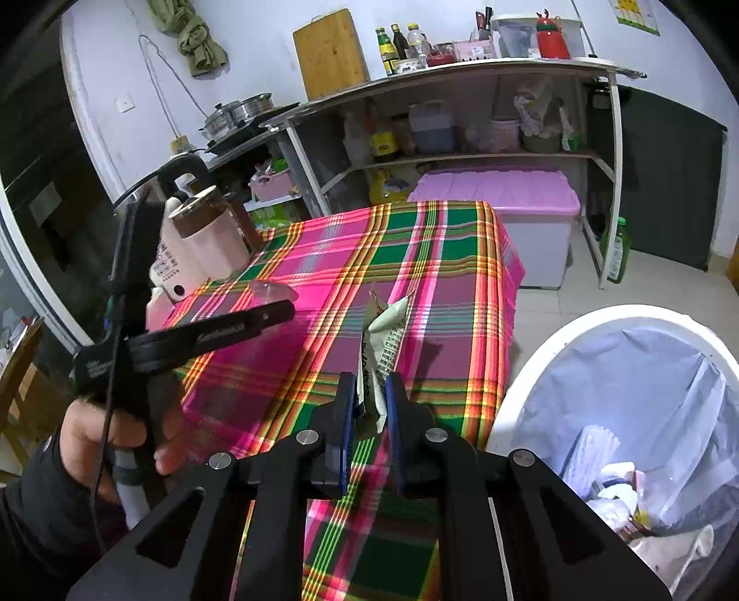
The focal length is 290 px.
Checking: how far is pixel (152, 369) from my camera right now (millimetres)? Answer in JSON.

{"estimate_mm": 108}

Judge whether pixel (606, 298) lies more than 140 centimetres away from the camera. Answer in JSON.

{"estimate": false}

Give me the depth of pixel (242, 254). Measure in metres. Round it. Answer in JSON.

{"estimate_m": 0.40}

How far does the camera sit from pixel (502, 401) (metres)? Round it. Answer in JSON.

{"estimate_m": 0.16}

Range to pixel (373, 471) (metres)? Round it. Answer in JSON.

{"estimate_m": 0.15}

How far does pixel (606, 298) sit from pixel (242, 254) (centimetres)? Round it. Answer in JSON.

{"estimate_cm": 103}

